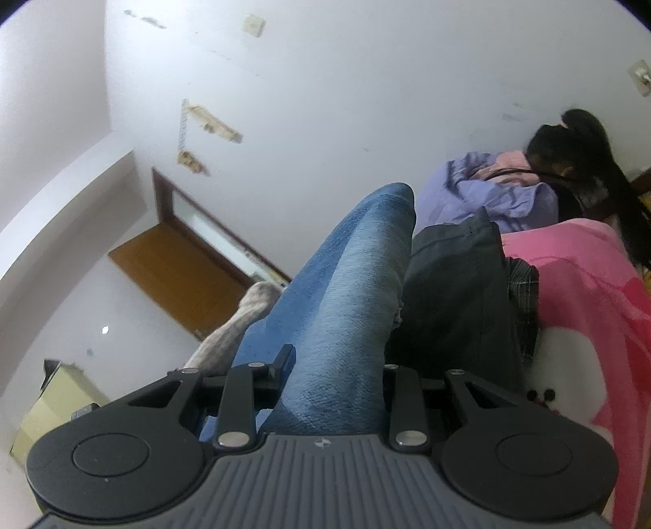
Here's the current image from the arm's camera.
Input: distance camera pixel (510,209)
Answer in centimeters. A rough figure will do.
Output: 40
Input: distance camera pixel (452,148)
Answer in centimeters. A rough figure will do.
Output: 85
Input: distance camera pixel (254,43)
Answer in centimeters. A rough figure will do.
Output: 88
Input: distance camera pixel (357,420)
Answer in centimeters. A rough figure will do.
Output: 7
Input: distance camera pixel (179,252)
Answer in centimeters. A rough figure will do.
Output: 260
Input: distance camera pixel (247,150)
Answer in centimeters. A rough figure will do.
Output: 135
